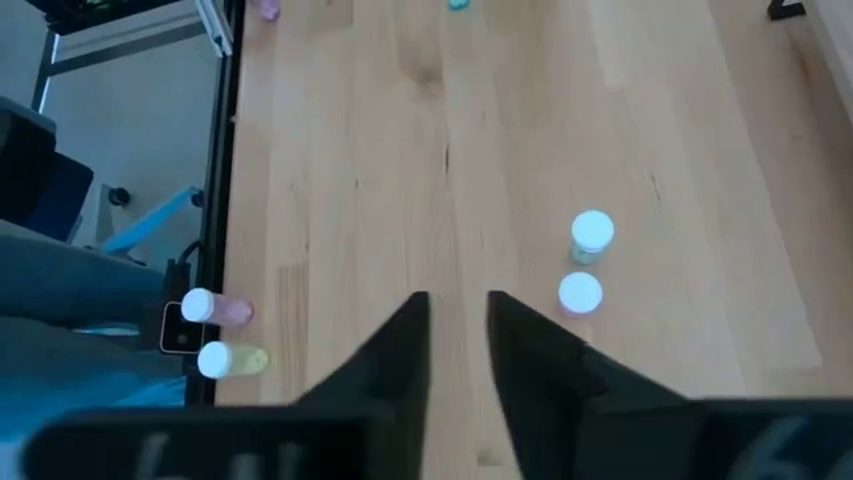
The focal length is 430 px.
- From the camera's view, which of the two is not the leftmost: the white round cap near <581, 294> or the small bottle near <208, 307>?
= the white round cap
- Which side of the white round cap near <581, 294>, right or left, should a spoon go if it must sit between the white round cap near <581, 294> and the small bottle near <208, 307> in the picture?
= left
